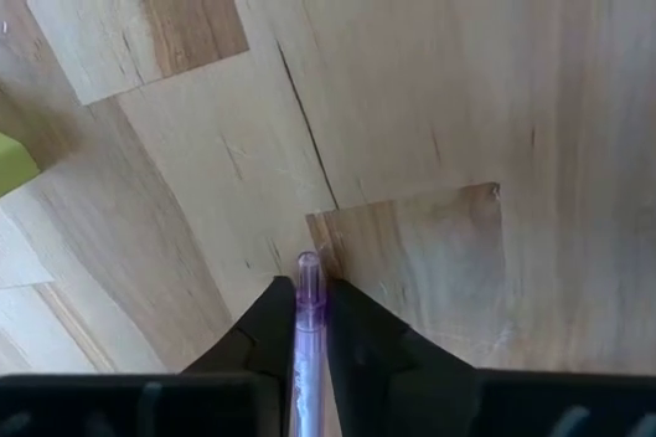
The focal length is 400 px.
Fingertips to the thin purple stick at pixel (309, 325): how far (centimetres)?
0.8 centimetres.
